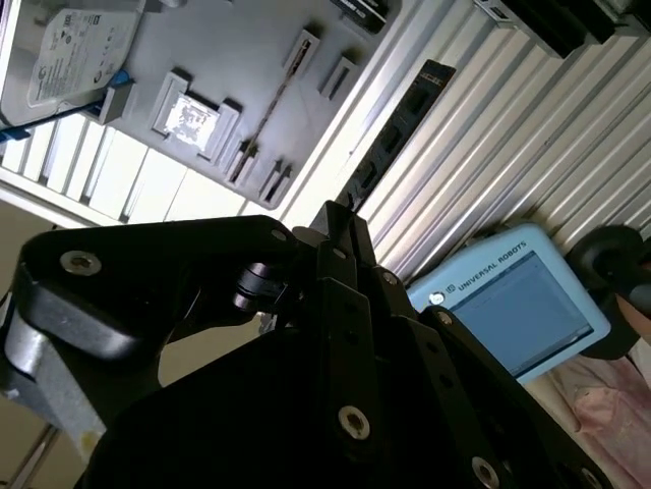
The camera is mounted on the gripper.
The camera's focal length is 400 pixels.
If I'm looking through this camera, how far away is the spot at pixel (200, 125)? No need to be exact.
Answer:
35 cm
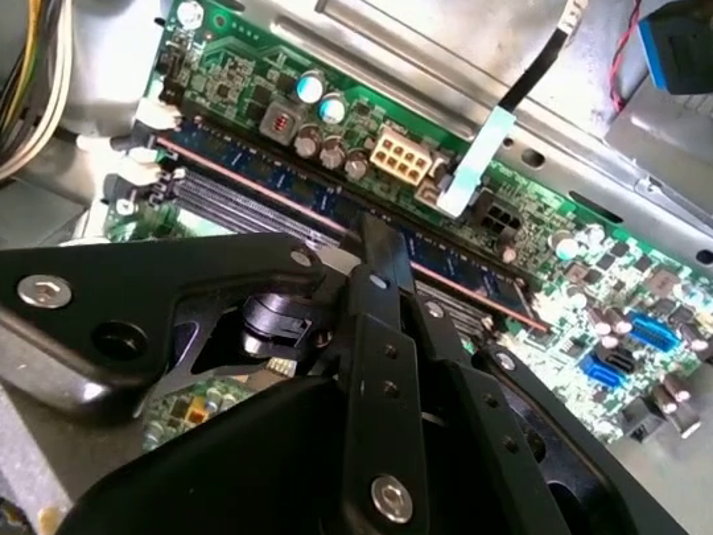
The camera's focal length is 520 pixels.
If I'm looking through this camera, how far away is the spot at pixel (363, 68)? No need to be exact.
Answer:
18 cm
